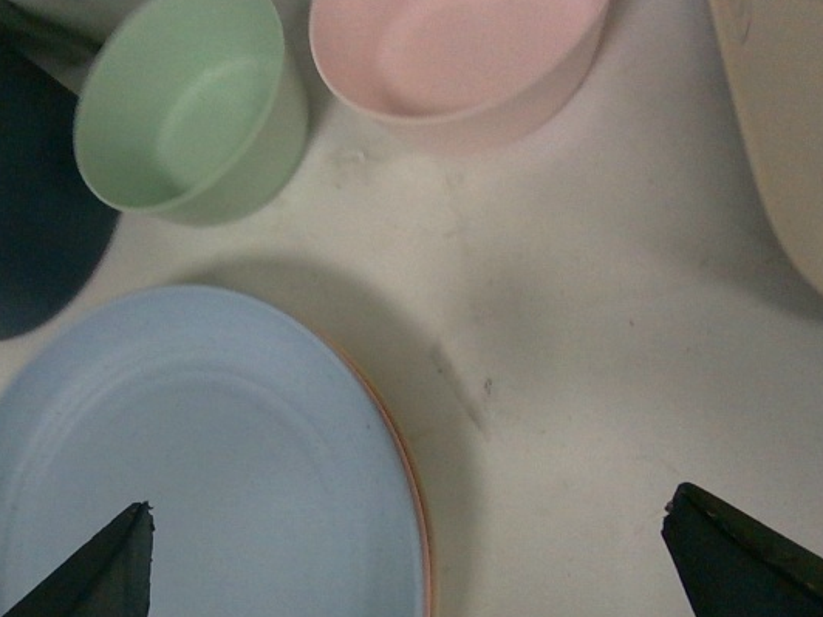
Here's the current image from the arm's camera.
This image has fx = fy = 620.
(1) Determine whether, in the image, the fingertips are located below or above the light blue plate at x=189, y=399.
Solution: below
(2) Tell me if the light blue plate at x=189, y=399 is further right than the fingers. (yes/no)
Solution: no
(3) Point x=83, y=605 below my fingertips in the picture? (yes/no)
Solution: yes
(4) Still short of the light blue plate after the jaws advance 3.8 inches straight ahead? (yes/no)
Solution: yes
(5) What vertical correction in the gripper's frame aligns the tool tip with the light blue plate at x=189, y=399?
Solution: 3.2 inches down
